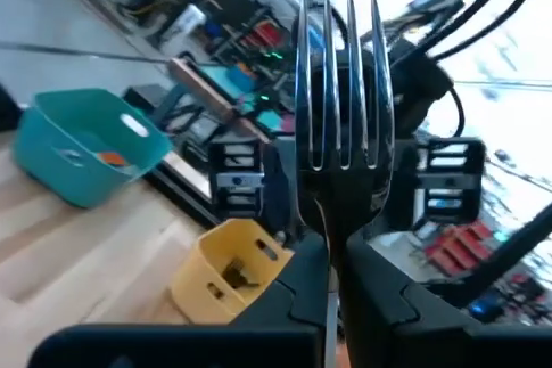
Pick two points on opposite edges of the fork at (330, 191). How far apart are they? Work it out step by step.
Real size ≈ 2.2 cm
Opposite edges: (297, 191), (387, 191)
Apparent size = 387 - 297 = 90 px
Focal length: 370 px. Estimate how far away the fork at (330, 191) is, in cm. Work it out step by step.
Distance = focal length · real size / apparent size = 370 · 2.2 / 90 = 9.0 cm
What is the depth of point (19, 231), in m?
0.37
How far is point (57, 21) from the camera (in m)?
3.37
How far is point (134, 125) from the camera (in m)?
0.61
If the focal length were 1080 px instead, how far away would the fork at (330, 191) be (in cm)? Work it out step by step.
Distance = focal length · real size / apparent size = 1080 · 2.2 / 90 = 26.4 cm
